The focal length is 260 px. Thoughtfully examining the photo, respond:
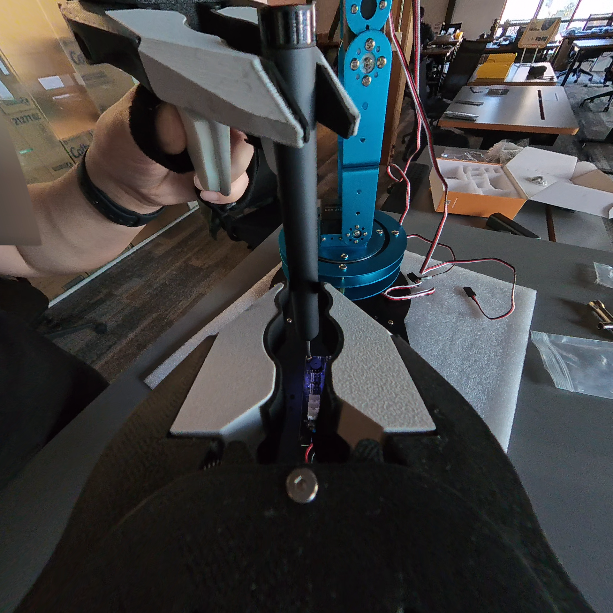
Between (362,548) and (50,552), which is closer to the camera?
(362,548)

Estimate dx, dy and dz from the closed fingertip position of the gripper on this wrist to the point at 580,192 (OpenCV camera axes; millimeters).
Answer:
(934, -375, 722)

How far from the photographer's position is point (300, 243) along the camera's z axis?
0.118m

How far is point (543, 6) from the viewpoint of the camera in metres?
4.617

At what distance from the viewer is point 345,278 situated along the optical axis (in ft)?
0.688

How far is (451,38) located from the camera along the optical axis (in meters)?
4.742

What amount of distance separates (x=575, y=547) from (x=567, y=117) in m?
2.471

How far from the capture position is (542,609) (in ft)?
0.121

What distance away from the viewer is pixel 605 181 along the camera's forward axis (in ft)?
3.328

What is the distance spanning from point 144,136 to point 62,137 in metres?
2.401

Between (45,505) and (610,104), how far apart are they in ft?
23.280

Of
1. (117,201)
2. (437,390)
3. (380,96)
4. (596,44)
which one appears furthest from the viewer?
(596,44)

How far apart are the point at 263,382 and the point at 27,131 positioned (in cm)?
245.2

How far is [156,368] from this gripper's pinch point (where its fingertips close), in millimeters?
192

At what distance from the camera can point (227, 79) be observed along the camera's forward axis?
0.256 ft

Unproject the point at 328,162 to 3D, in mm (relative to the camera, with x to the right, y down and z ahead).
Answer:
(274, -1809, 3220)

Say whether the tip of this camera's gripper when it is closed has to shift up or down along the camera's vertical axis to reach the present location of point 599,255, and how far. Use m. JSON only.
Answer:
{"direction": "up", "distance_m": 0.051}

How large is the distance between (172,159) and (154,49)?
0.051m

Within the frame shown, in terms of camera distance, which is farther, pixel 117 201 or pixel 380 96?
pixel 117 201

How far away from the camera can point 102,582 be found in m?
0.039

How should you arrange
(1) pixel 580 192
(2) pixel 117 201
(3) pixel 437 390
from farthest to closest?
(1) pixel 580 192, (2) pixel 117 201, (3) pixel 437 390

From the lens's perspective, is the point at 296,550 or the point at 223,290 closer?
the point at 296,550

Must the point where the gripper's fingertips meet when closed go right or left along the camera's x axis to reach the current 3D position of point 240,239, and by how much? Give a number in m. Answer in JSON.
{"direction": "left", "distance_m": 0.394}

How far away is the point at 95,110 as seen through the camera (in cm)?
180.6

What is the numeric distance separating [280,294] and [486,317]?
24.5 cm

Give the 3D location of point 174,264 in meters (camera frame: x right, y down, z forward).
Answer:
(-1.042, -0.332, 2.036)

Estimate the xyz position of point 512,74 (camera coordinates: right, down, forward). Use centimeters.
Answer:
(213.4, -239.9, 266.3)
